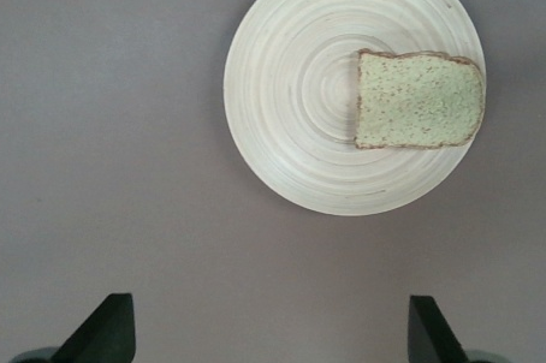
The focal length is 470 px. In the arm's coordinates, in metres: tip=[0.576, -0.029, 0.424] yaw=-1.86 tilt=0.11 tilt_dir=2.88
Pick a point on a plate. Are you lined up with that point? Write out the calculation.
Plate: at (343, 4)
Spot straight below the gripper: (291, 131)
Offset right in the image ≈ 0.063 m
Offset up in the image ≈ 0.146 m
Image right, in the arm's axes = (cos(yaw), sin(yaw)) = (cos(-1.86), sin(-1.86)) = (-0.285, -0.958)
Image up, in the arm's axes = (-sin(yaw), cos(yaw)) = (0.958, -0.285)
Move = offset right × image right + offset up × image up = 0.063 × (-0.285, -0.958) + 0.146 × (0.958, -0.285) = (0.122, -0.102) m
New position = tip + move = (0.576, -0.029) + (0.122, -0.102) = (0.698, -0.131) m
Length of the move = √(0.122² + (-0.102)²) = 0.159 m
Lined up (within 0.02 m)? 0.159 ≥ 0.02, so no
